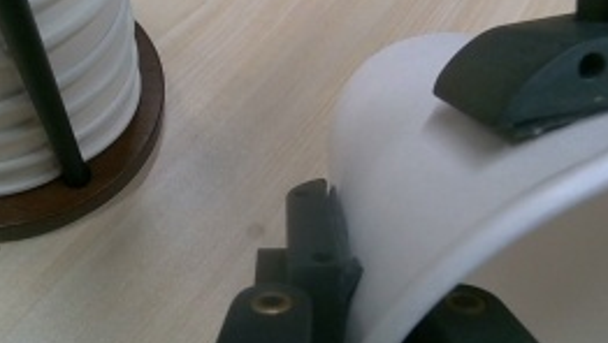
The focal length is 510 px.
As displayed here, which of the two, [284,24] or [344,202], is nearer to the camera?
[344,202]

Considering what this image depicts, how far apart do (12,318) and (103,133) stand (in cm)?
6.1

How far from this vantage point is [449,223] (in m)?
0.067

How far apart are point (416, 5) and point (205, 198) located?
148 mm

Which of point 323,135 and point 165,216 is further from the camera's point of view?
point 323,135

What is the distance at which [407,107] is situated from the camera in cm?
9.3

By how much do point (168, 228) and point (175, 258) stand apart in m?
0.011

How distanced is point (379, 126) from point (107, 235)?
0.339ft

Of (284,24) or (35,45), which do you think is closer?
(35,45)

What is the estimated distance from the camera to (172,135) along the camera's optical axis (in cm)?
18.3

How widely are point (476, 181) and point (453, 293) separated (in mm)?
17

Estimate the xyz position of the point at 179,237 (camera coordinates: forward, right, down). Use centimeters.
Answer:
(16.5, -4.1, 2.2)

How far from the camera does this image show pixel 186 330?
0.496ft

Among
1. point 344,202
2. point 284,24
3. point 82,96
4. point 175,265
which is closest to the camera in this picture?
point 344,202

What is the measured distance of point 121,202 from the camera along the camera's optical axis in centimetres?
16.6

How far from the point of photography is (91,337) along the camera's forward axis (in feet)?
0.472

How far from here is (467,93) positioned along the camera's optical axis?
0.226 ft

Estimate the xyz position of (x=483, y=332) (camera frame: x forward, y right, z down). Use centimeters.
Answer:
(6.4, 2.3, 2.1)

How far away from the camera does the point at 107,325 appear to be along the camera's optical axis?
0.481 ft

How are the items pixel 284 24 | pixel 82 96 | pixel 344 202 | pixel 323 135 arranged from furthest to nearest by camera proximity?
pixel 284 24 → pixel 323 135 → pixel 82 96 → pixel 344 202

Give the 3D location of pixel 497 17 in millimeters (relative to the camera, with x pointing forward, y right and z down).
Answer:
(260, 98, -78)

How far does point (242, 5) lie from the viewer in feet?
0.733
